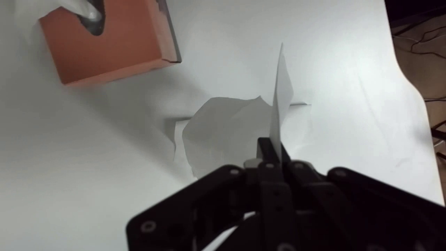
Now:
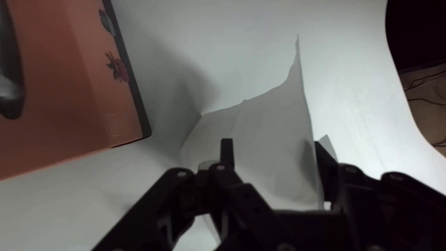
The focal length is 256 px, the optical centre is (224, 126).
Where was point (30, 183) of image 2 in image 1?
[90, 97]
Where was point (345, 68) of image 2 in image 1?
[342, 10]
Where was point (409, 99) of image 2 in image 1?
[417, 52]
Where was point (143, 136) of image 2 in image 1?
[177, 60]
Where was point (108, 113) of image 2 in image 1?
[159, 35]
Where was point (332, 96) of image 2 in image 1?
[329, 34]
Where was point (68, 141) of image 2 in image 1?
[134, 52]
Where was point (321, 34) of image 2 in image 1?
out of view
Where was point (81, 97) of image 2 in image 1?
[143, 20]
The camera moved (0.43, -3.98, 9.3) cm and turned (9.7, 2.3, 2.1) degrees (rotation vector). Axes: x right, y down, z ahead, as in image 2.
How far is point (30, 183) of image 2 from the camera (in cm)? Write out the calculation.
Same point in image 1: (90, 97)
Lens distortion: small
Corrected for the turn = (90, 97) rotated by (-9.7, -2.3, -2.1) degrees = (77, 146)
Shift in x = 77 − 30 = 47 px
Pixels from centre = 77 − 224 = -147 px
Depth = (focal length × move right − pixels from centre × move ahead) / shift = (256 × 0.43 − (-147) × 9.3) / 47 = (110.08 − (-1367.1)) / 47 = 1477.18 / 47 = 31.4 cm
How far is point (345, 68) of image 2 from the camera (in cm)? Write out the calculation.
Same point in image 1: (342, 10)
Lens distortion: small
Corrected for the turn = (342, 10) rotated by (-9.7, -2.3, -2.1) degrees = (320, 57)
Shift in x = 320 − 345 = -25 px
Pixels from centre = 320 − 224 = 96 px
Depth = (focal length × move right − pixels from centre × move ahead) / shift = (256 × 0.43 − 96 × 9.3) / (-25) = (110.08 − 892.8) / (-25) = -782.72 / (-25) = 31.3 cm
